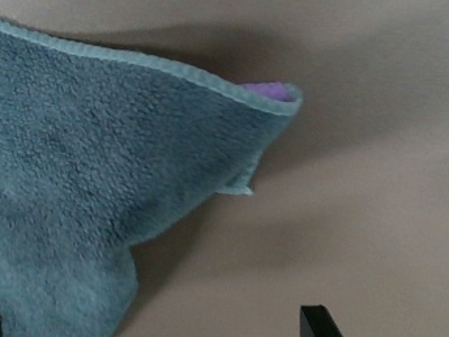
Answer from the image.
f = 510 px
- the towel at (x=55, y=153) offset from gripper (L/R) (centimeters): 4.0 left
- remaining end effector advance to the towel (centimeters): 3.8
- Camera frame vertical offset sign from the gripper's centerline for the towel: up
